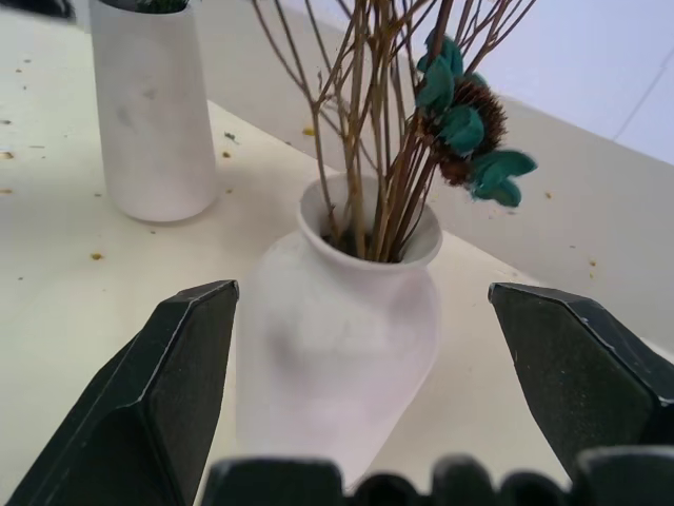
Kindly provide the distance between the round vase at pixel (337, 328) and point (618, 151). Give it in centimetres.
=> 65.8 cm.
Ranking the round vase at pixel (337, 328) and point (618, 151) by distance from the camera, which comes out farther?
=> Point (618, 151).
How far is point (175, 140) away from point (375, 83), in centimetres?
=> 18.2 cm.
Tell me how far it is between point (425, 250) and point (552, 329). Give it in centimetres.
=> 6.1 cm.
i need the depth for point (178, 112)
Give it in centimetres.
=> 26.4 cm.
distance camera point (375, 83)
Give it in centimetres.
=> 13.4 cm.
